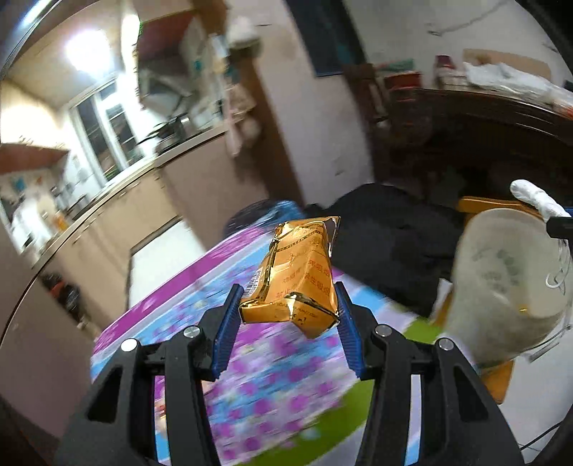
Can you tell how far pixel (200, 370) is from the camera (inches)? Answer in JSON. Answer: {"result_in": 2.4}
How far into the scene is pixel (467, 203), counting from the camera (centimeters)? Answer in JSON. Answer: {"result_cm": 35.0}
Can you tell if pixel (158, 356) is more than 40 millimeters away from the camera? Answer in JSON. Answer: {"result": true}
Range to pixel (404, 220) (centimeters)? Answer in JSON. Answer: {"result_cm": 95.1}
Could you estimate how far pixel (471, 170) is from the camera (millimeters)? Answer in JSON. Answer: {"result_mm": 1046}
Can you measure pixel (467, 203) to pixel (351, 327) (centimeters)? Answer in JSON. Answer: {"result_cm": 45.5}
